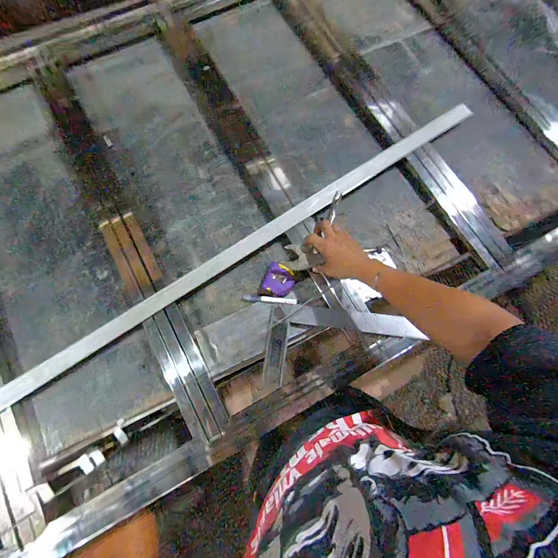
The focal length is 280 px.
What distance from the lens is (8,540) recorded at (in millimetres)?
538

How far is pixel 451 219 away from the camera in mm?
721

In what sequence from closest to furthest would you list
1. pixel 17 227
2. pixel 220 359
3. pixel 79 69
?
pixel 220 359 → pixel 17 227 → pixel 79 69

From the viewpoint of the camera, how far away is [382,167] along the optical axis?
755mm

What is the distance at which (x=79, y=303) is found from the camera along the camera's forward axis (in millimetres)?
681

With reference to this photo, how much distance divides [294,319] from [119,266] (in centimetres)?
44.0

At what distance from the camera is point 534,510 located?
0.181 metres

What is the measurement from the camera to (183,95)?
82.9 centimetres

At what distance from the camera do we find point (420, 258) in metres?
0.716

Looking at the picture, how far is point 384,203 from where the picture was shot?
756 millimetres

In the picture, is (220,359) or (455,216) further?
(455,216)

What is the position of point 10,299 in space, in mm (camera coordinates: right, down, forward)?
(-630, 47, 667)

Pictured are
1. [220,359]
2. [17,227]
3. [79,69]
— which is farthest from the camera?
[79,69]

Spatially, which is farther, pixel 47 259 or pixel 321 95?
pixel 321 95

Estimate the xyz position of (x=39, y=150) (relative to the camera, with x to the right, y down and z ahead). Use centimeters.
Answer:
(-65.6, -35.2, 77.7)

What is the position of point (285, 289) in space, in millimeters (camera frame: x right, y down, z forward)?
(15, 26, 663)

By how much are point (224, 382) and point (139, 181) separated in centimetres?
56.3

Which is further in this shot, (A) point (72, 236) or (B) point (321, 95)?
(B) point (321, 95)

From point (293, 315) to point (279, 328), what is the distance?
4.6cm

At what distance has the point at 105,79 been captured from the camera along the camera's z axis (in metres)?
0.824

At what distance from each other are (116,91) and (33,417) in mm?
863

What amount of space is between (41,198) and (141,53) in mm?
540

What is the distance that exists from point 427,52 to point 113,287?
111.3 centimetres
